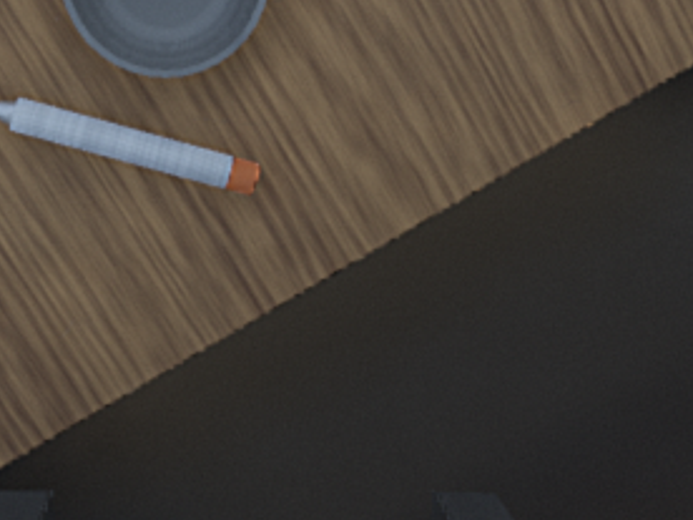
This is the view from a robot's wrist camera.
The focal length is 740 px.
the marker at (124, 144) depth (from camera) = 29.4 cm
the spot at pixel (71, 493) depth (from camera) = 46.6 cm
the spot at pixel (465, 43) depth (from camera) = 32.7 cm
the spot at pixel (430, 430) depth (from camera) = 36.3 cm
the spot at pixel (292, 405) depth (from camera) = 43.3 cm
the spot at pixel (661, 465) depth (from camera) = 29.4 cm
